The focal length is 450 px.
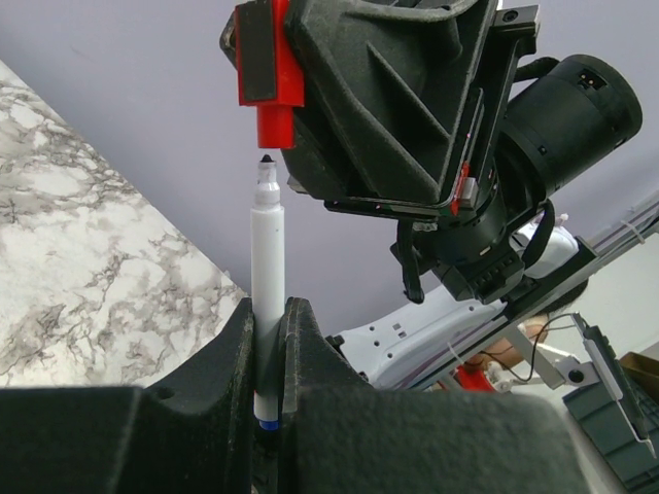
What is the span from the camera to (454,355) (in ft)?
2.381

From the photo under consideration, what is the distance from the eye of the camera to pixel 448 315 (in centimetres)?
49.8

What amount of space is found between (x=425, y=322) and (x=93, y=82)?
1.992ft

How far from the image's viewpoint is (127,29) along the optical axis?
2.111ft

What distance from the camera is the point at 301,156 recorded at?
0.151 metres

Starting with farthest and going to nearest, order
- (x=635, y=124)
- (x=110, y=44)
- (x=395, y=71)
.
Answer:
(x=110, y=44) → (x=635, y=124) → (x=395, y=71)

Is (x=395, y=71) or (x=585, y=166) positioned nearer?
(x=395, y=71)

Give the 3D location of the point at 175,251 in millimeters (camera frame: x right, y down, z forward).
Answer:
(-229, 7, 645)

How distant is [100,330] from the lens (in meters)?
0.430

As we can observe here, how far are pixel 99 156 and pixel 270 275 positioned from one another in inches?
25.47

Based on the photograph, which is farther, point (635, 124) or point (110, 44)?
point (110, 44)

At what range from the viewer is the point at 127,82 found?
0.668m

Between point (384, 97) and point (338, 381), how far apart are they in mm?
95

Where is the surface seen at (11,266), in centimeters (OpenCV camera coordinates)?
(-30.0, 1.8, 39.5)

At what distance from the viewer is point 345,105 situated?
119 millimetres

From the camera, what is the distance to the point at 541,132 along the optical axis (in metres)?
0.237

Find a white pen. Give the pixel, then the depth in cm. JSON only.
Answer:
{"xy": [268, 256], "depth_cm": 11.6}

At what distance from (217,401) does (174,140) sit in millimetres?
702
